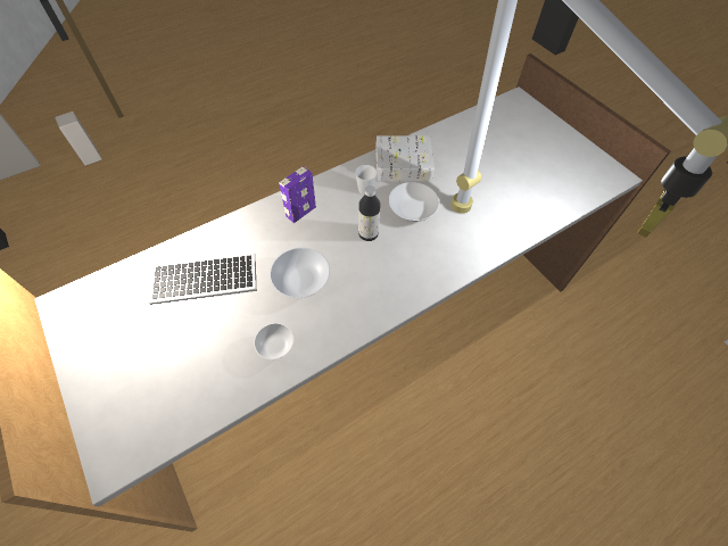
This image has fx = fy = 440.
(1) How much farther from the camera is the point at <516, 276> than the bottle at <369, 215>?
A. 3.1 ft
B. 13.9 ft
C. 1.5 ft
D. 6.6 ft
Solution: A. 3.1 ft
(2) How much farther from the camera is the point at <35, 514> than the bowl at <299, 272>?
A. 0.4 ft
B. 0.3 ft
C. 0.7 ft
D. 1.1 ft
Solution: D. 1.1 ft
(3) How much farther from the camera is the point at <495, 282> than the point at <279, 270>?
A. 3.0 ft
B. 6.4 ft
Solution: A. 3.0 ft
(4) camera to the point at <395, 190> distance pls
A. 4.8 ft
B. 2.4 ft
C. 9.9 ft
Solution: A. 4.8 ft
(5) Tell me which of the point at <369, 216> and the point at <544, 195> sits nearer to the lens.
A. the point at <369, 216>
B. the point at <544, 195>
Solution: A. the point at <369, 216>
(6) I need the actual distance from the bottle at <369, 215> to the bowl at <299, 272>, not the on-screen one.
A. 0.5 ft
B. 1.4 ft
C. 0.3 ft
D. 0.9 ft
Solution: D. 0.9 ft
